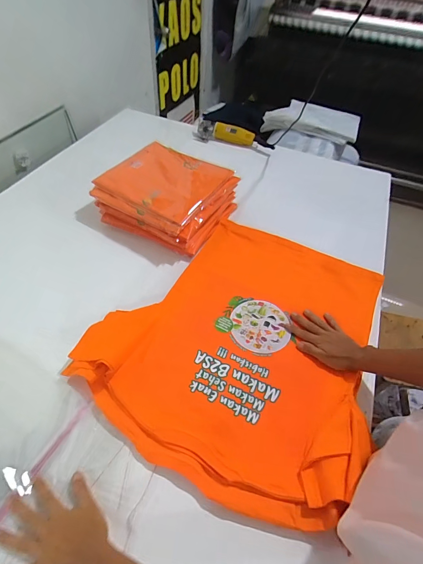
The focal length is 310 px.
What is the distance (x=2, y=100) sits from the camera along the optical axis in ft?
3.93

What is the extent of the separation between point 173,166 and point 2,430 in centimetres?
81.7

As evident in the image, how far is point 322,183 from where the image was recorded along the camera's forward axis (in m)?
1.52

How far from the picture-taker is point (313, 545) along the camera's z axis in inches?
19.67

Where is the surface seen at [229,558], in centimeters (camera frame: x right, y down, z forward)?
(3.0, 45.3, 51.3)

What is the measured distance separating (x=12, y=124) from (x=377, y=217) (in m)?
1.82

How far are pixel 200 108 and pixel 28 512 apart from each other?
2735 millimetres

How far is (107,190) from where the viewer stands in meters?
0.93

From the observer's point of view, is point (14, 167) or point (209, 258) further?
point (14, 167)

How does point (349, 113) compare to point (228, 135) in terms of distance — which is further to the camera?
point (349, 113)

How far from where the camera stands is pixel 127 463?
1.895 ft

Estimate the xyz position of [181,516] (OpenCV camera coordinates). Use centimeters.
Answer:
(-5.2, 39.9, 53.2)

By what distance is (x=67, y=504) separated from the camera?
524 millimetres

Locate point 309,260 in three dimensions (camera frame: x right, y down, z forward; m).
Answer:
(0.282, -0.061, 0.901)

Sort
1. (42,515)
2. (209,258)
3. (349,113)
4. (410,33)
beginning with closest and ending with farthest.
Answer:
(42,515) < (209,258) < (349,113) < (410,33)

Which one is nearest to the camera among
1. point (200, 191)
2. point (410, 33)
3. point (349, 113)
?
point (200, 191)

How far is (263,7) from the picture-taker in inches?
78.73

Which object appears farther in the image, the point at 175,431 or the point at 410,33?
the point at 410,33

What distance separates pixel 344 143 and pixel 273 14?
1268mm

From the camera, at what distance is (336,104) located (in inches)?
60.31

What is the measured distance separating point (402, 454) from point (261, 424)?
0.855 ft

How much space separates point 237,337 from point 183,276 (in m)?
0.22

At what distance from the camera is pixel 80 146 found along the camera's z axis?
121.9 cm
